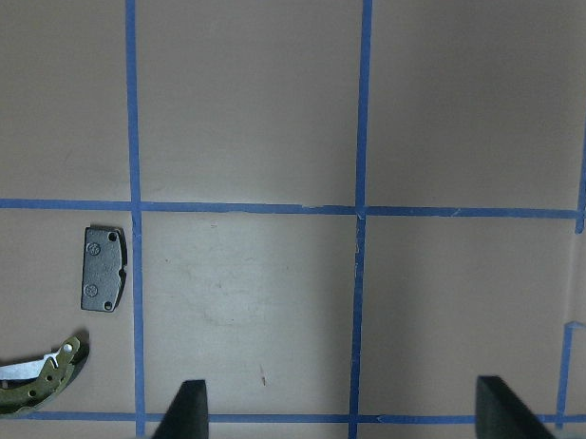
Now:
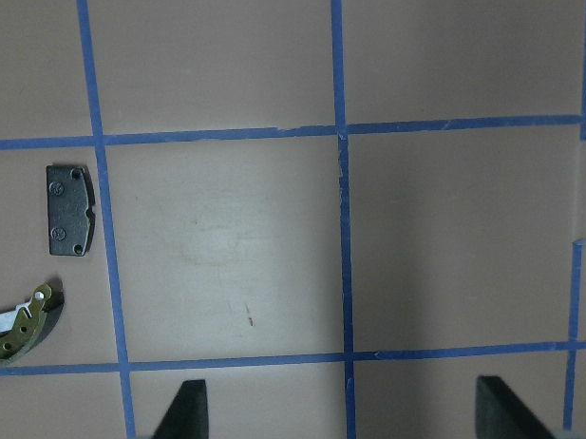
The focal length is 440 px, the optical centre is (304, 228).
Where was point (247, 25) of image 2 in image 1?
[281, 112]
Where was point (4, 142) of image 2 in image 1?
[46, 202]
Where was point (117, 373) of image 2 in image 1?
[133, 423]
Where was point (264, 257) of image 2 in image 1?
[281, 321]
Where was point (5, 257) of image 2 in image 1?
[36, 308]
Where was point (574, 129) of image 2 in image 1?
[570, 223]
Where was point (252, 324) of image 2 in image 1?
[264, 383]
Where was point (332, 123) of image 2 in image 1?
[353, 204]
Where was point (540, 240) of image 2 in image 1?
[535, 321]
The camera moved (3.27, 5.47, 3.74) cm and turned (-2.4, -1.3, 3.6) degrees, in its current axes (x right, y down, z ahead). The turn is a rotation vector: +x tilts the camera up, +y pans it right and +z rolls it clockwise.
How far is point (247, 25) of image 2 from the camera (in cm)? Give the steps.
In image 1: (281, 112)
Lens distortion: small
Without the rotation = (281, 112) rotated by (2.4, 1.3, -3.6) degrees = (283, 94)
Shift in y = 94 − 25 = 69 px
Pixels from centre = 94 − 228 = -134 px
Depth = (focal length × move down − pixels from centre × move ahead) / shift = (440 × 5.47 − (-134) × 3.74) / 69 = (2406.8 − (-501.16)) / 69 = 2907.96 / 69 = 42.1 cm
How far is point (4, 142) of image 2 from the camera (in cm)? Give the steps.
In image 1: (46, 202)
Lens distortion: small
Without the rotation = (46, 202) rotated by (2.4, 1.3, -3.6) degrees = (57, 200)
Shift in y = 200 − 142 = 58 px
Pixels from centre = 200 − 228 = -28 px
Depth = (focal length × move down − pixels from centre × move ahead) / shift = (440 × 5.47 − (-28) × 3.74) / 58 = (2406.8 − (-104.72)) / 58 = 2511.52 / 58 = 43.3 cm
